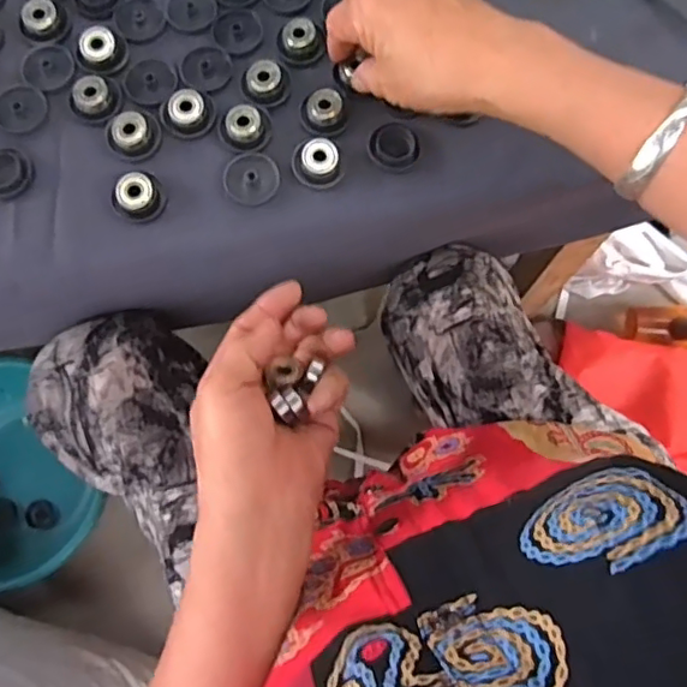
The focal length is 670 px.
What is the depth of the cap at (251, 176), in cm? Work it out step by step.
Edges: (223, 179), (280, 179)
Actual size ≈ 3.6 cm
Size in the image = 280 − 223 = 57 px
Distance = focal length × actual size ÷ size in the image = 670 × 3.6 ÷ 57 = 42.3 cm
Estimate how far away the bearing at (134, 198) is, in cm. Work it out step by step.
Edges: (137, 171), (137, 219)
Actual size ≈ 2.9 cm
Size in the image = 219 − 171 = 48 px
Distance = focal length × actual size ÷ size in the image = 670 × 2.9 ÷ 48 = 40.5 cm
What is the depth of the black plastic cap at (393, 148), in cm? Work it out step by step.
Edges: (368, 145), (418, 145)
Actual size ≈ 3.1 cm
Size in the image = 418 − 368 = 50 px
Distance = focal length × actual size ÷ size in the image = 670 × 3.1 ÷ 50 = 41.5 cm
